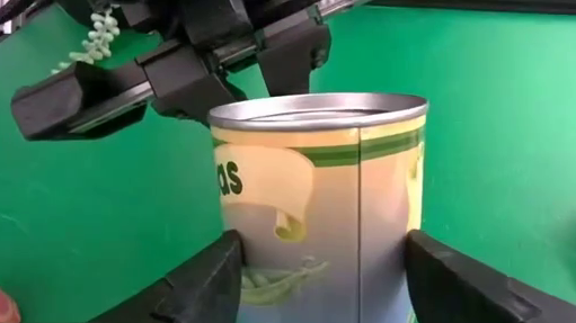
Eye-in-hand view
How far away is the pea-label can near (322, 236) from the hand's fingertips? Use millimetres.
~23 mm
